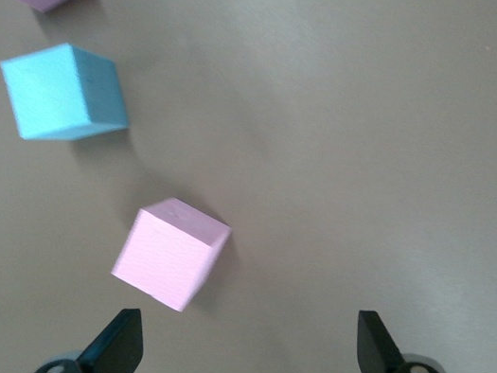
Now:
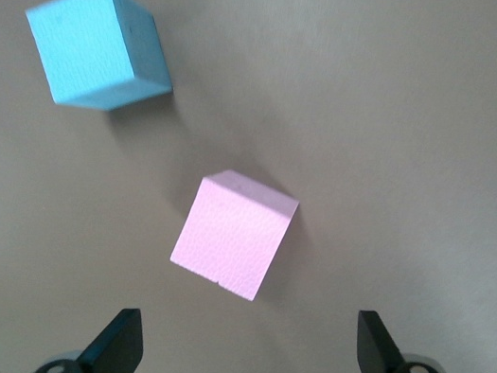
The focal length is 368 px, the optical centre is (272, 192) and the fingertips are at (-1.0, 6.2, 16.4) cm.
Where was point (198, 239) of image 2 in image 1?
[136, 258]
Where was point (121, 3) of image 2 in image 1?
[82, 59]
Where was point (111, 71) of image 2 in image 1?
[70, 116]
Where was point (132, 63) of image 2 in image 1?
[88, 110]
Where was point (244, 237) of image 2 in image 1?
[174, 259]
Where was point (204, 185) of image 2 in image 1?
[142, 214]
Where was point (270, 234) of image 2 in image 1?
[195, 258]
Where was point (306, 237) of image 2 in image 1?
[237, 257]
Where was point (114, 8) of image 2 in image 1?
[75, 65]
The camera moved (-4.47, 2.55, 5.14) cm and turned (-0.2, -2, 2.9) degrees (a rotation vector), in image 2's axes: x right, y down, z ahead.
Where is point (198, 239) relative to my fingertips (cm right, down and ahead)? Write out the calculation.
Match in image 1: (136, 258)
Lens distortion: small
Without the rotation = (136, 258) rotated by (0.2, 2, -2.9) degrees = (154, 262)
Shift in x = 154 - 198 = -44 px
Pixels from centre = 154 - 272 = -118 px
Depth = (focal length * move right - pixels from centre * move ahead) / shift = (368 * (-4.47) - (-118) * 5.14) / (-44) = (-1644.96 - (-606.52)) / (-44) = -1038.44 / (-44) = 23.6 cm
Right of the camera = (x - centre x) * depth / focal length = (198 - 272) * 23.6 / 368 = -4.7 cm
Down from the camera = (y - centre y) * depth / focal length = (239 - 192) * 23.6 / 368 = 3.0 cm
From the fingertips = (right, down, depth) - fingertips = (-4.7, 3.0, 23.6) - (-1.0, 6.2, 16.4) = (-3.7, -3.2, 7.2) cm
Between the fingers? no
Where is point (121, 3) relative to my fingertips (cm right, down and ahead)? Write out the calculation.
Match in image 1: (82, 59)
Lens distortion: small
Without the rotation = (82, 59) rotated by (0.2, 2, -2.9) degrees = (91, 69)
Shift in y = 69 - 3 = 66 px
Pixels from centre = 69 - 192 = -123 px
Depth = (focal length * move down - pixels from centre * move ahead) / shift = (368 * 2.55 - (-123) * 5.14) / 66 = (938.4 - (-632.22)) / 66 = 1570.62 / 66 = 23.8 cm
Right of the camera ~ -9.9 cm
Down from the camera ~ -12.4 cm
From the fingertips = (right, down, depth) - fingertips = (-9.9, -12.4, 23.8) - (-1.0, 6.2, 16.4) = (-8.9, -18.6, 7.4) cm
Between the fingers? no
